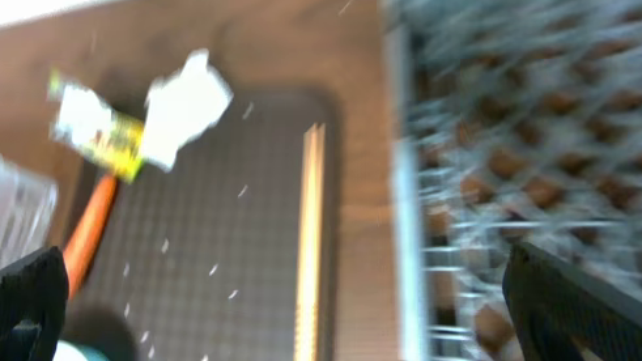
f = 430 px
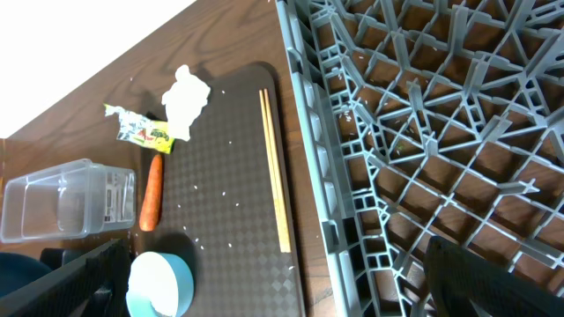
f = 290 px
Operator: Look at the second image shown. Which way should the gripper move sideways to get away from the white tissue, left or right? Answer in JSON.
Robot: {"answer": "right"}
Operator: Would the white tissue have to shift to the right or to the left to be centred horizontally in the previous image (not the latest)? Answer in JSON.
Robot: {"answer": "right"}
